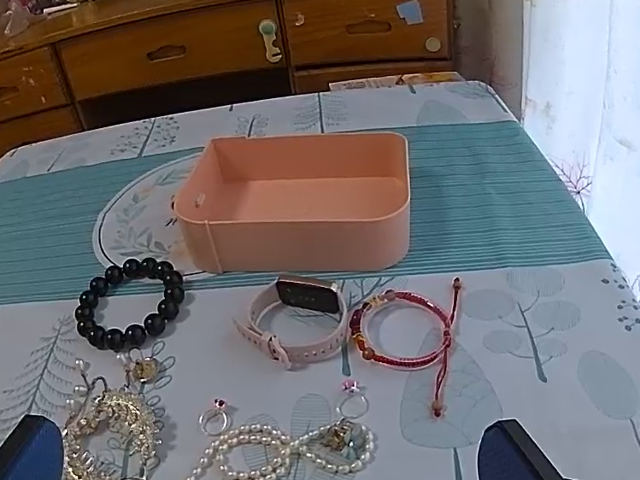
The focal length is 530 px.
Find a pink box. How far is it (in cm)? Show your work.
Location: (277, 202)
Edge pixels: (173, 204), (409, 201)
Span in pixels = √((409 − 173)² + (204 − 201)²) = 236 px
Actual span ≈ 19.1 cm
Distance from the camera = focal length × actual span / span in pixels = 530 × 19.1 / 236 = 42.9 cm
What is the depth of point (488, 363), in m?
0.294
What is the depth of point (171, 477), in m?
0.277
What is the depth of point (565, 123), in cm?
55.1
